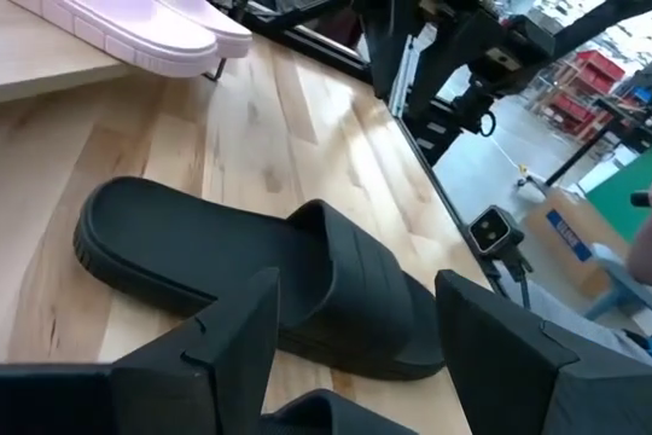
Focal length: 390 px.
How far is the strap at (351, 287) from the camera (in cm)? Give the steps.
True size ≈ 8.6 cm
Edges: (349, 220), (353, 353)
Size in the image = √((353 - 349)² + (353 - 220)²) = 133 px
Depth = focal length × true size / size in the image = 390 × 8.6 / 133 = 25.2 cm
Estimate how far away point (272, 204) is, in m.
0.34
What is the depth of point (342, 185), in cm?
42.8
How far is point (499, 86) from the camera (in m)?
0.30
